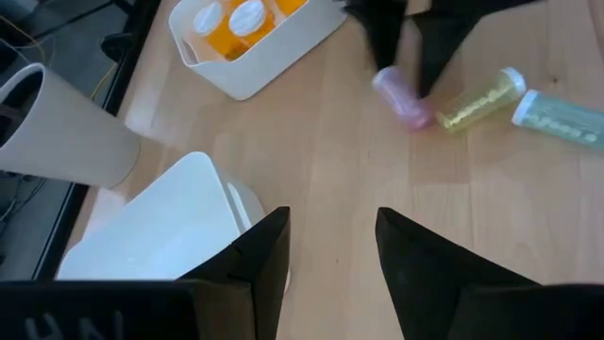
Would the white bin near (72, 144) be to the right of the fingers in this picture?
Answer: Nope.
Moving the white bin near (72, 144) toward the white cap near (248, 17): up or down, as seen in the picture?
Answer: up
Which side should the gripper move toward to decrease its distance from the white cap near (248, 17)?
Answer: left
